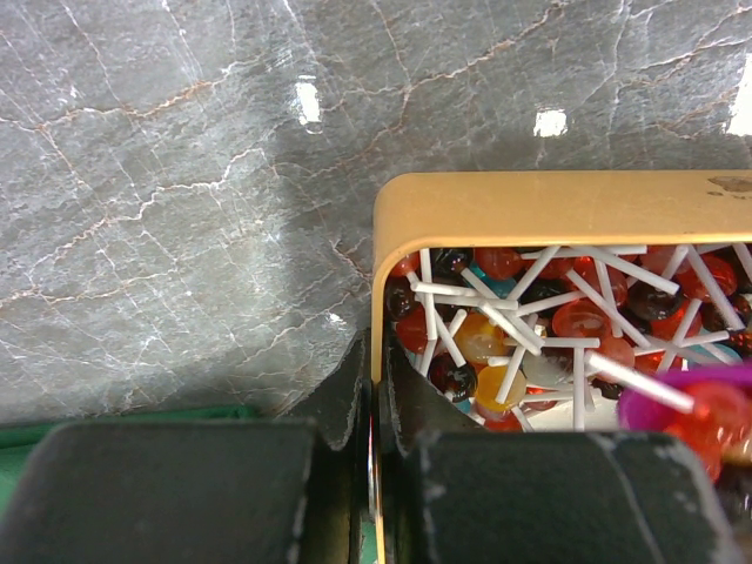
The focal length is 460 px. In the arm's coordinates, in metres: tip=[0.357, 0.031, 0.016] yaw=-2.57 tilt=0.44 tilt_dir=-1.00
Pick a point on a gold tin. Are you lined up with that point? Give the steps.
Gold tin: at (552, 206)
Where the gripper would land: (377, 331)
Error right in the picture ≈ 0.042 m
Error up in the picture ≈ 0.050 m
Picture right, in the arm's axes = (cos(yaw), sin(yaw)) = (cos(-2.57), sin(-2.57)) = (-0.841, -0.541)
Picture up, in the arm's axes = (-sin(yaw), cos(yaw)) = (0.541, -0.841)
Move = error right · picture right + error up · picture up = 0.042 · (-0.841, -0.541) + 0.050 · (0.541, -0.841) = (-0.008, -0.065) m
Target = tip + move = (0.357, 0.031) + (-0.008, -0.065) = (0.349, -0.034) m
Length of the move = √((-0.008)² + (-0.065)²) = 0.065 m
Lined up (within 0.02 m)? 0.065 ≥ 0.02, so no
